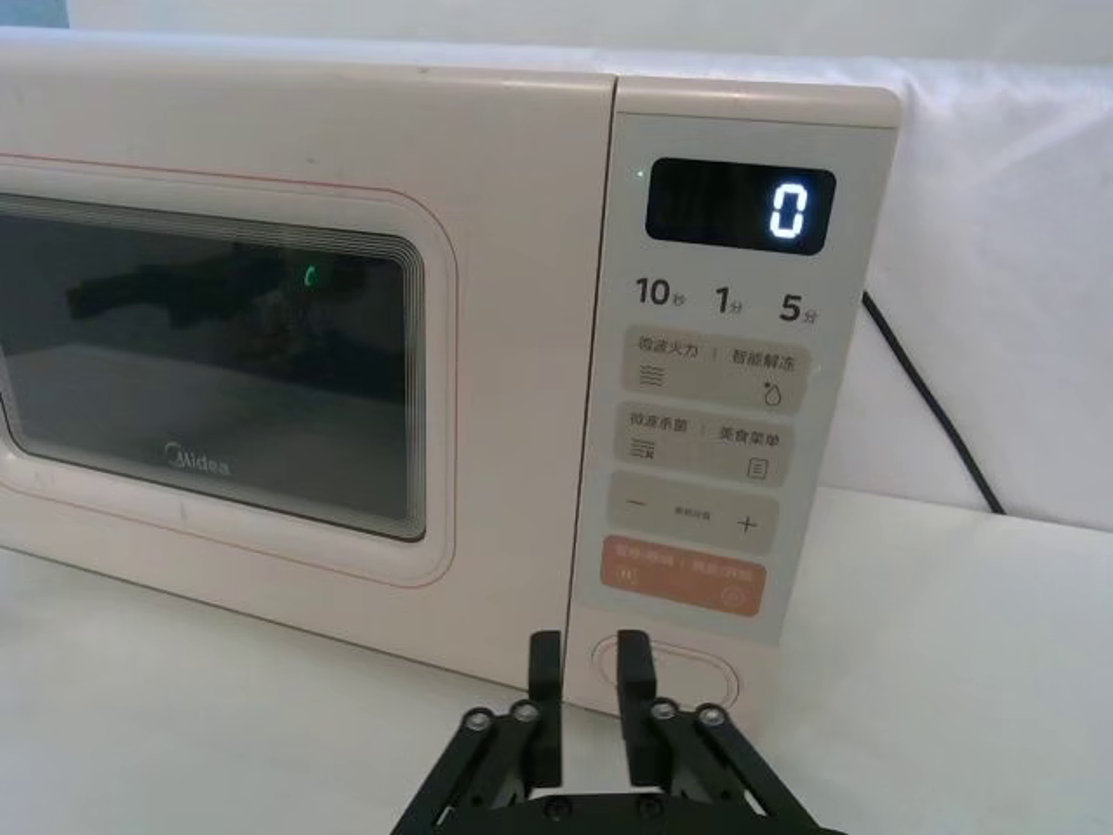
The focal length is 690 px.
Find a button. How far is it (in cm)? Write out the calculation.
Location: (701, 514)
Edges: (609, 498), (774, 527)
Apparent size = √((774 − 609)² + (527 − 498)²) = 168 px
Actual size ≈ 5.7 cm
Depth = focal length × actual size / apparent size = 690 × 5.7 / 168 = 23.4 cm
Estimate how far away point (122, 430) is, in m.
0.315
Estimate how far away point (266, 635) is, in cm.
33.4
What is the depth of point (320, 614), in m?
0.316
